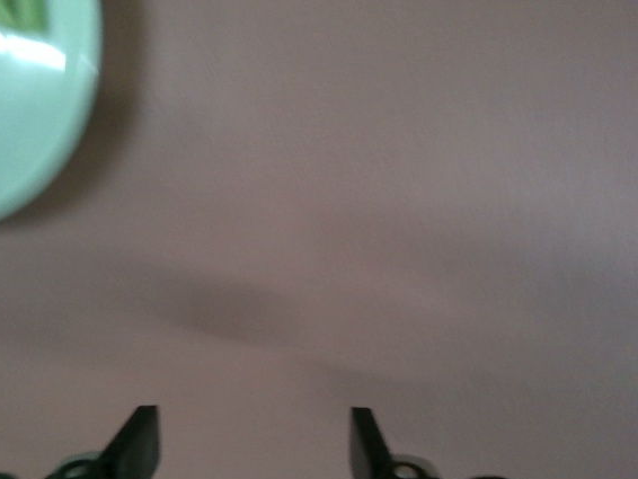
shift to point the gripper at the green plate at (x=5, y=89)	Left: 0.129 m, up: 0.151 m
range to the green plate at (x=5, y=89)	0.218 m
